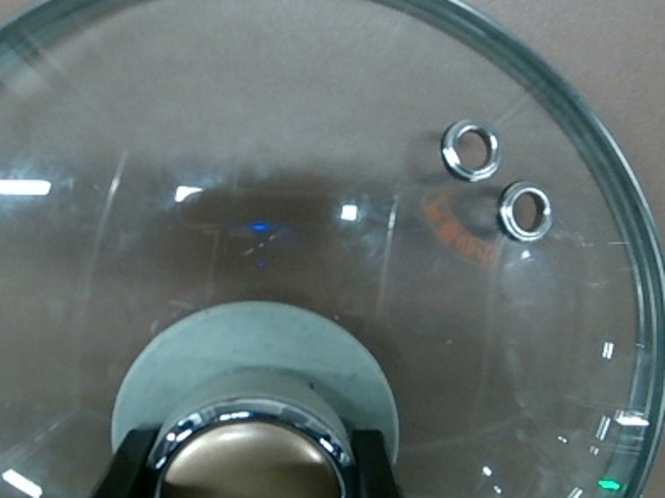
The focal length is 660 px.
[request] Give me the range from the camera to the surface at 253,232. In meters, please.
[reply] 0.180 meters
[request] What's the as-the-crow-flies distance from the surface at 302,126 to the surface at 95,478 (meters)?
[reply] 0.119 meters
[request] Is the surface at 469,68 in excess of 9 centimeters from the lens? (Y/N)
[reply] Y
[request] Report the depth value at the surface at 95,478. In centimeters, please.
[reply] 19.2 centimeters
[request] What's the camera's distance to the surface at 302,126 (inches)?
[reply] 6.9 inches
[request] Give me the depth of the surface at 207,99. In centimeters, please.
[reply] 17.2 centimeters
